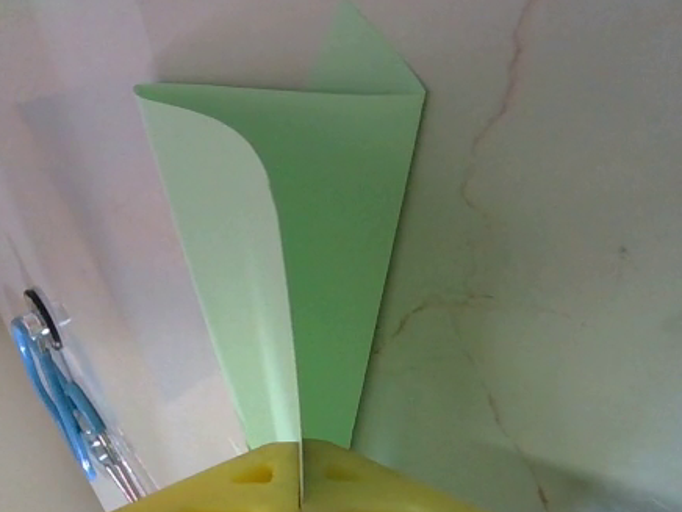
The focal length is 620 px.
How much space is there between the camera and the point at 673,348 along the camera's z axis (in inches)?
2.78

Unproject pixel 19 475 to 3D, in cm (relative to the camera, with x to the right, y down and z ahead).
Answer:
(-35.7, 24.3, 65.3)

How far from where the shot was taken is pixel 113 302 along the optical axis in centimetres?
24.8

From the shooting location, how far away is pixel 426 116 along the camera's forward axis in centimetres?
8.2

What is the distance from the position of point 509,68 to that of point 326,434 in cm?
8.0

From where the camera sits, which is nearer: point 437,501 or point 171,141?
point 437,501

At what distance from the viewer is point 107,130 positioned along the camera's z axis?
171 mm

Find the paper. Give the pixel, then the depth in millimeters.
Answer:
(326,238), 94 millimeters

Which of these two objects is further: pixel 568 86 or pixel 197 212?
pixel 197 212

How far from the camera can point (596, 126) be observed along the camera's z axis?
2.59 inches

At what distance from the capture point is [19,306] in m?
0.489

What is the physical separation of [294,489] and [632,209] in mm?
50

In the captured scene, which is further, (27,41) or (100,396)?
(100,396)

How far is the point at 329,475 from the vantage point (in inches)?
3.18

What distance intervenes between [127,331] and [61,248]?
0.197ft

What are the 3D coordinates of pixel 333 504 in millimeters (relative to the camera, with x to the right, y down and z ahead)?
(-1, 29, 72)

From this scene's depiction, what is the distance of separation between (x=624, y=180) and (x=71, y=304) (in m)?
0.311

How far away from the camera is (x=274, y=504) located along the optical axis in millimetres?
71
